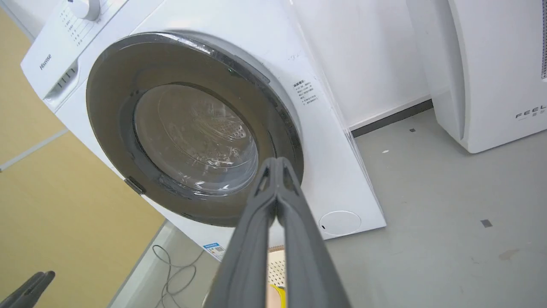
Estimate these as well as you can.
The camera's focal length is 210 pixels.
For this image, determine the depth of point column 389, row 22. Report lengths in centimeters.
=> I'd say 72 cm.
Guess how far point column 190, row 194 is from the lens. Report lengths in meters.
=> Somewhere near 0.57 m.
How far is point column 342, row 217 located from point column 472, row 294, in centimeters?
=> I'd say 29 cm.
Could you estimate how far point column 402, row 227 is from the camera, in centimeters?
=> Point column 402, row 227 sits about 57 cm away.
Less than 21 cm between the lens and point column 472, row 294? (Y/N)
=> N.
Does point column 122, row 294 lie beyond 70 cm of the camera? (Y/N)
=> Y.
